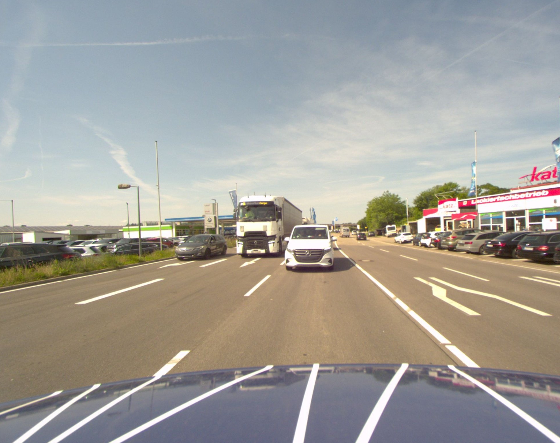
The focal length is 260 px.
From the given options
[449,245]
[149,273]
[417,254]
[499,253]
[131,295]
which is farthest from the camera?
[449,245]

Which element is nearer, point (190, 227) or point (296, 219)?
point (296, 219)

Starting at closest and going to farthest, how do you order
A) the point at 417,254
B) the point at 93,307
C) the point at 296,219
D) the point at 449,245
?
the point at 93,307, the point at 417,254, the point at 449,245, the point at 296,219

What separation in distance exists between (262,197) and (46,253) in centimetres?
976

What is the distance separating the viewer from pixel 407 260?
1327 centimetres

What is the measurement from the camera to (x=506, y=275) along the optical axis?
822 centimetres

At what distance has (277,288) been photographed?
785cm

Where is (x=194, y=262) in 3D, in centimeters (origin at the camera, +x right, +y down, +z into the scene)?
(-457, 233, 1541)

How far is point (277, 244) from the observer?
15785 millimetres

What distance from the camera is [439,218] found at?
48.9 m

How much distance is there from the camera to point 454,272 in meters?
9.01

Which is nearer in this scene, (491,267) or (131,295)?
(131,295)

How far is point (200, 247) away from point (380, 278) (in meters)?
10.8

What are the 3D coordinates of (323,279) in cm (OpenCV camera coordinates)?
(153, 195, 866)

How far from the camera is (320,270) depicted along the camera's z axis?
1042cm

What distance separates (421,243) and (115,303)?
2489 cm

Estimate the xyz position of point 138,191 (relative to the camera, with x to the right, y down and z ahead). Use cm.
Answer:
(-745, -156, 1555)

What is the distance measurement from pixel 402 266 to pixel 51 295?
40.5 ft

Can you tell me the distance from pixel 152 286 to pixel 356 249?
1629 centimetres

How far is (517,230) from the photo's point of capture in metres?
24.4

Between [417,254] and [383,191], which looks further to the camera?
[383,191]

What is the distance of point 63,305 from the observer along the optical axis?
7.10 metres

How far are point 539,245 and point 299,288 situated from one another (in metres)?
11.4
